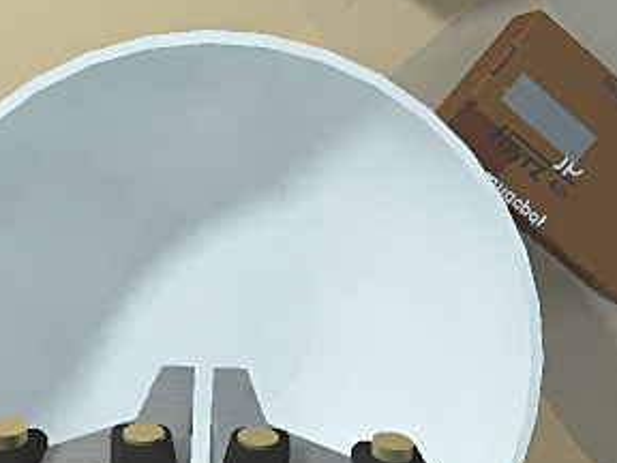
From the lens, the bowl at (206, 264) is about 24.1 cm away.
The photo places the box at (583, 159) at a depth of 23.6 cm.
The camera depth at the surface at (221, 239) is 24.1 cm.
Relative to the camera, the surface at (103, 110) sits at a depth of 20.5 cm.
